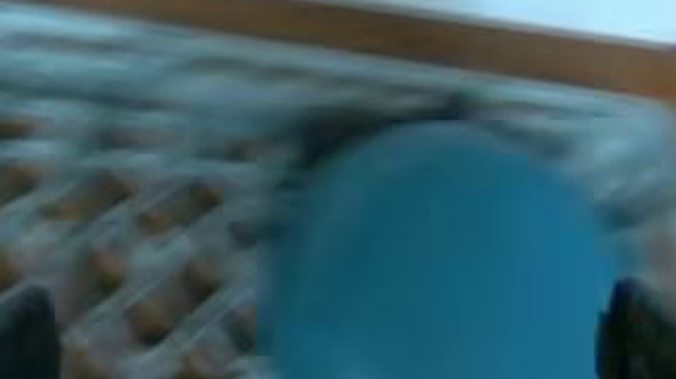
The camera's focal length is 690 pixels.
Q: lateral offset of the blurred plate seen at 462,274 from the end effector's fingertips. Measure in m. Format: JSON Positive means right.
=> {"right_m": 0.070}
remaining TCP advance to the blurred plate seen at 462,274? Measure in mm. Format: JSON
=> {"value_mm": 198}
